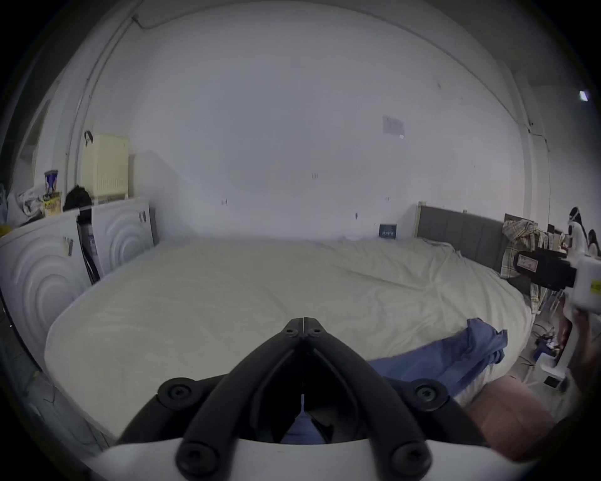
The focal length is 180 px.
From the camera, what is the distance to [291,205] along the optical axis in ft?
4.118

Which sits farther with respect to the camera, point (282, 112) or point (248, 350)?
point (282, 112)

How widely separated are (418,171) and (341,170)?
0.746m

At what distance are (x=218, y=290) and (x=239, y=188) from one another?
33.38 inches

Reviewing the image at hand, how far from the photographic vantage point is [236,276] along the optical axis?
64.7cm

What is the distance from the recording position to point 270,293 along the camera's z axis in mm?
554

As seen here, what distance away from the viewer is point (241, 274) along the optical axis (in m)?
0.666

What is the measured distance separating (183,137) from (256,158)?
2.057 feet

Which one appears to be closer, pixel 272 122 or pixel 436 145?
pixel 272 122

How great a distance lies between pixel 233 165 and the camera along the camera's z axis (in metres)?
1.132

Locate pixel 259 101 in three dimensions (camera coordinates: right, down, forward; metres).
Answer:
(-0.300, -1.024, 1.024)

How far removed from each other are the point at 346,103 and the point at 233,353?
5.250 ft

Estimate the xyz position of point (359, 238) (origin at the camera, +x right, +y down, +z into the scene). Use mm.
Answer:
(456, -21, 1334)

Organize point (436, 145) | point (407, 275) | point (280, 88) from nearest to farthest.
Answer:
point (407, 275)
point (280, 88)
point (436, 145)

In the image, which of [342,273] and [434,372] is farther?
[342,273]

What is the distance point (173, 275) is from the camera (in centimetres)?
59.0

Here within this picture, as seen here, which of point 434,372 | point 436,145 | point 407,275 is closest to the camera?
point 434,372

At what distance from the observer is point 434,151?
124.8 cm

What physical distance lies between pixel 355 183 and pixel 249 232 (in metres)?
0.871

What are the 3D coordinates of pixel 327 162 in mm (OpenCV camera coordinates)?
(193, -568, 1204)

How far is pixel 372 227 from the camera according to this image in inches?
54.08

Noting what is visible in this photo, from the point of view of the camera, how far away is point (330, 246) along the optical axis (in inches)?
42.02

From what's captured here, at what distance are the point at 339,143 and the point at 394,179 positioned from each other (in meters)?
0.545
